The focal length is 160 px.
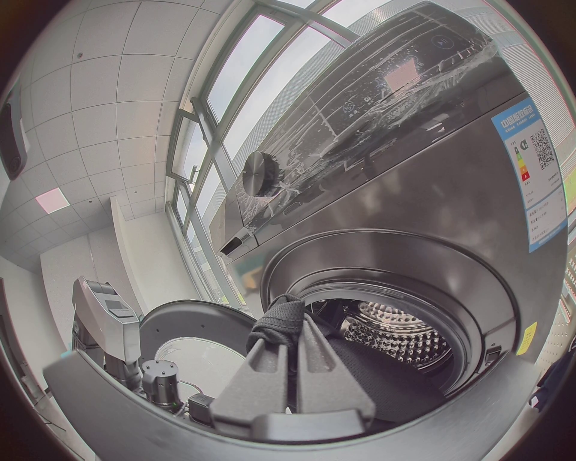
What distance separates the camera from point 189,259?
3.188 m

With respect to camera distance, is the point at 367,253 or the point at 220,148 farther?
the point at 220,148

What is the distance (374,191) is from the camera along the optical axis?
4.66 inches

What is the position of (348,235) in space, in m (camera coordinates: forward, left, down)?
(0.152, -0.061, 0.006)

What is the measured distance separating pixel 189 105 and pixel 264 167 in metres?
2.496

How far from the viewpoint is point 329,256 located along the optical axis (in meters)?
0.182

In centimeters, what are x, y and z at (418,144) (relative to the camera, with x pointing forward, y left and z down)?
(8.4, -9.5, -6.3)

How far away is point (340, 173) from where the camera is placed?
13.0 cm

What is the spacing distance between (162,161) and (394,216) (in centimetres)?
334.5

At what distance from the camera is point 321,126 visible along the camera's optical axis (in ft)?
0.411

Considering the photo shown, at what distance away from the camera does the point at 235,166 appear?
4.915 feet

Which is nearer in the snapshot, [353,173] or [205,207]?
[353,173]

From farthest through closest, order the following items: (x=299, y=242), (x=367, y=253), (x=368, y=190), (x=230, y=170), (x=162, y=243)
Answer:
(x=162, y=243) → (x=230, y=170) → (x=299, y=242) → (x=367, y=253) → (x=368, y=190)

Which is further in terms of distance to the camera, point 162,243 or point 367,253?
point 162,243

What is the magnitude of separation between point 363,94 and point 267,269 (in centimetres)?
26.4

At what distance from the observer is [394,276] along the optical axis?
0.136m

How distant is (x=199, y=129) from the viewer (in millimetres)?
1735

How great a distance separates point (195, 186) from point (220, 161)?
108.2cm

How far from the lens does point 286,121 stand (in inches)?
6.08

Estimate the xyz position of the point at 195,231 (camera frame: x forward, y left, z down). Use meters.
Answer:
(2.530, 1.650, 0.023)

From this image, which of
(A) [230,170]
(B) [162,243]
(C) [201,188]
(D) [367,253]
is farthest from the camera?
(B) [162,243]

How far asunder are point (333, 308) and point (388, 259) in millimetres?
464

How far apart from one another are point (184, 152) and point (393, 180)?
3025mm
